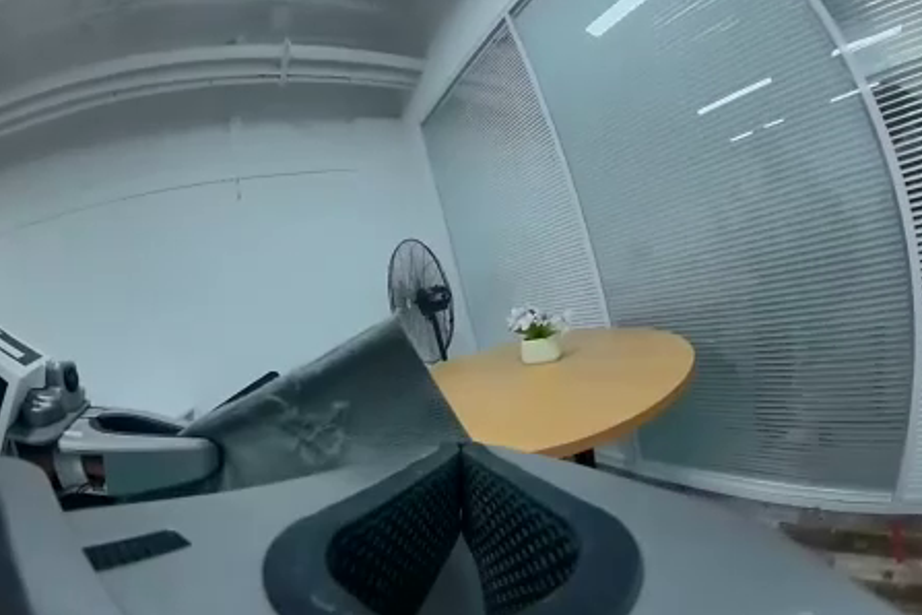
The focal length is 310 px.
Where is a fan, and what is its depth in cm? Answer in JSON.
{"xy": [417, 279], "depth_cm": 190.8}
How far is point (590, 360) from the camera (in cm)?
83.8
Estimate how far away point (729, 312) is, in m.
0.851
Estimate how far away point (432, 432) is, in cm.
20.2
